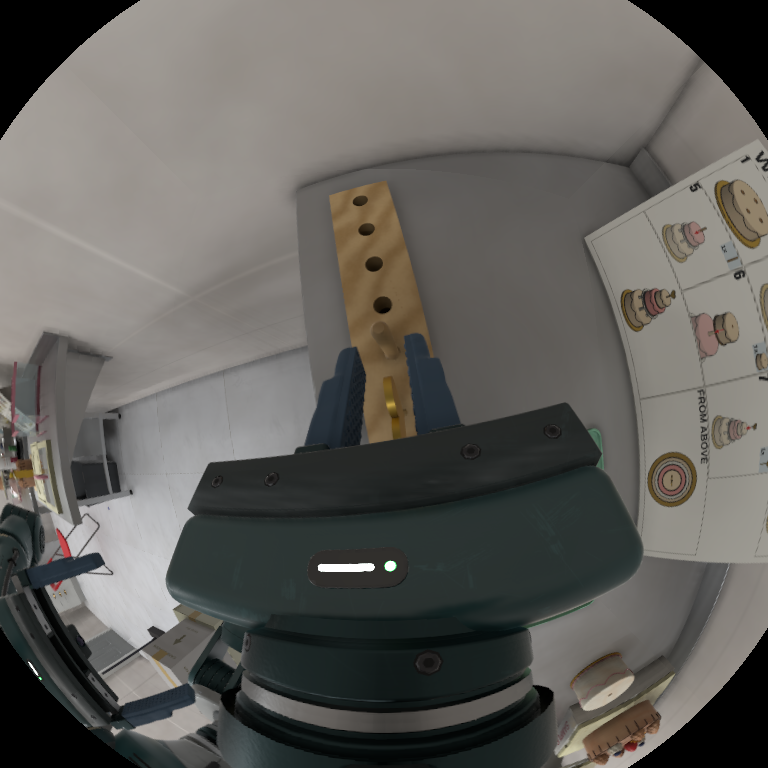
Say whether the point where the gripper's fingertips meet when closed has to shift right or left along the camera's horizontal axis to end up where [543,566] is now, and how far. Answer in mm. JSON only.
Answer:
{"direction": "right", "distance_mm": 26}

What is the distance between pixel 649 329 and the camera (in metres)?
0.197

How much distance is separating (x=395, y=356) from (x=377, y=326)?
70 millimetres

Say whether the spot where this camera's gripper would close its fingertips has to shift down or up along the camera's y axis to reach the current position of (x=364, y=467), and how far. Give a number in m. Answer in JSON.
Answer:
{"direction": "down", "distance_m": 0.035}

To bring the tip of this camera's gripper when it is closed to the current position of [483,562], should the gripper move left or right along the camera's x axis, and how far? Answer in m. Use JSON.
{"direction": "right", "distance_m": 0.017}

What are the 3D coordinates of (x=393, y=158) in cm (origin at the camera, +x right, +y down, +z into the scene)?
(1.3, -32.0, 29.7)

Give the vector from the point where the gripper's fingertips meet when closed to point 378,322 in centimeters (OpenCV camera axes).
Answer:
(-0.4, -2.3, 1.6)

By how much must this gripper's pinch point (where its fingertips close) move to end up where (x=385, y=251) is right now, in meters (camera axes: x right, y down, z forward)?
(0.001, -0.116, 0.099)

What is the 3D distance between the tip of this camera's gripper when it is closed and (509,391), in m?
0.165

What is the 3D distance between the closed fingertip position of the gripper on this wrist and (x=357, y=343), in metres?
0.100

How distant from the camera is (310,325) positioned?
293 millimetres

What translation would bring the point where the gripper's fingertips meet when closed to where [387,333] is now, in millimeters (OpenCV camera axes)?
(2, -16, 18)

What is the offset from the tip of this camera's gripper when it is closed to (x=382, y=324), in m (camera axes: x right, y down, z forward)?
(-0.001, -0.021, 0.015)

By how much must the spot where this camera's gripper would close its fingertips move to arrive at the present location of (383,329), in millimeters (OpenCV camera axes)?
(0, -18, 15)

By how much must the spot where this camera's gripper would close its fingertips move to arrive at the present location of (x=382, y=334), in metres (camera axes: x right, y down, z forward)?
(-0.001, -0.015, 0.016)

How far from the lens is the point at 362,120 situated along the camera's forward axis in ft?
0.733

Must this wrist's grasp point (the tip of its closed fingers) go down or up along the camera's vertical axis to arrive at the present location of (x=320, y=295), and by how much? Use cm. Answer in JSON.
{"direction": "up", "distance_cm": 8.5}

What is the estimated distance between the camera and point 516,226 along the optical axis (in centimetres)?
26.9
